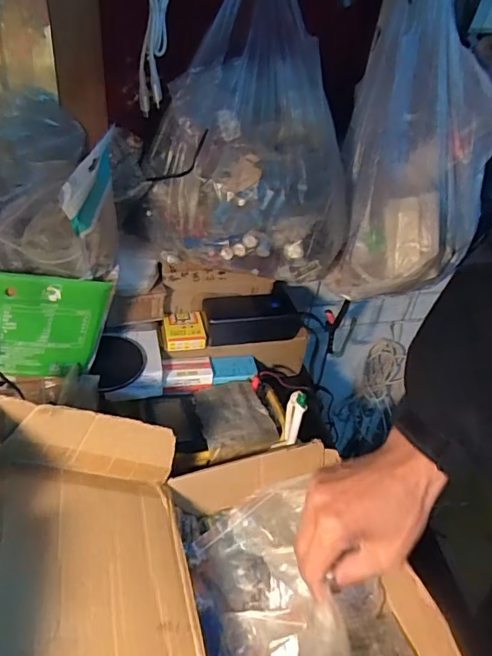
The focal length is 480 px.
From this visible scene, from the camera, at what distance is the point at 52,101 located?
54.6 cm

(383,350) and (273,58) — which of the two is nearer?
(273,58)

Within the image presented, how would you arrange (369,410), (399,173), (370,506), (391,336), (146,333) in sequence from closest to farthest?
(370,506)
(399,173)
(146,333)
(391,336)
(369,410)

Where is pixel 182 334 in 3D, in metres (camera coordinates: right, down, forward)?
(-0.089, 0.007, 0.657)

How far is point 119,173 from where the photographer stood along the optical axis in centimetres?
53.0

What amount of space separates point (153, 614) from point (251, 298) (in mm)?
420

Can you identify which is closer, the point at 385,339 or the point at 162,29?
the point at 162,29

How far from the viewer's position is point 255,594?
0.49m

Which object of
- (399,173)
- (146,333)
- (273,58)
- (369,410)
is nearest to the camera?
(273,58)

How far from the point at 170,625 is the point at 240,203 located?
377 mm

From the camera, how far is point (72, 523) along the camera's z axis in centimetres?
41.2

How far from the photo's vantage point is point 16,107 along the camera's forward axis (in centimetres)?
50.0

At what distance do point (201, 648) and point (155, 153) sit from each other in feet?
1.56

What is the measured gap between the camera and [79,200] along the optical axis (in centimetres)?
40.2

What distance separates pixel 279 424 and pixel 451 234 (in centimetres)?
31.2

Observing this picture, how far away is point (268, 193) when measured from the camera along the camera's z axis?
1.587ft

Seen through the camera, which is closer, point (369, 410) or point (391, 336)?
point (391, 336)

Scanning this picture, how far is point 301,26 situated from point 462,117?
208 millimetres

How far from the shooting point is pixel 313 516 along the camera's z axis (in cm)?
41.6

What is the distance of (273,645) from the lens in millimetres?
436

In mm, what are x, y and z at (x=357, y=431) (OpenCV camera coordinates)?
(252, 232, 1147)

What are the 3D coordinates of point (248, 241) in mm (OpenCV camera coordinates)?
(2, -93, 508)

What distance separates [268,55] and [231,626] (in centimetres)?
55.3
